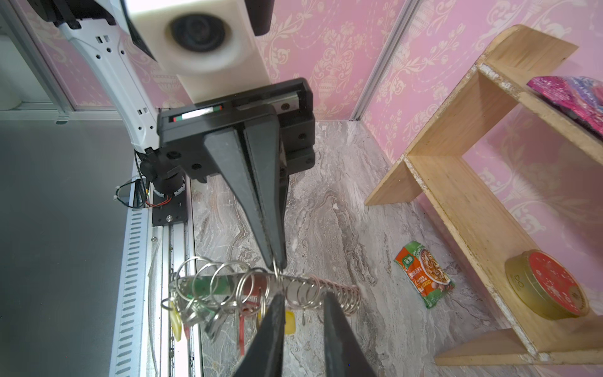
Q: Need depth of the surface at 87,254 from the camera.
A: 41.4 cm.
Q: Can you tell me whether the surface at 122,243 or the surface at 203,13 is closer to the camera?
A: The surface at 203,13.
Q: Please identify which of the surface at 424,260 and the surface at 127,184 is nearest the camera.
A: The surface at 127,184.
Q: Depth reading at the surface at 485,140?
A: 57.5 cm.
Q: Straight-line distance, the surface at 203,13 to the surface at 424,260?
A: 69.3 cm.
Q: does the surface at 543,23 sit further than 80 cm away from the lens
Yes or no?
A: No.
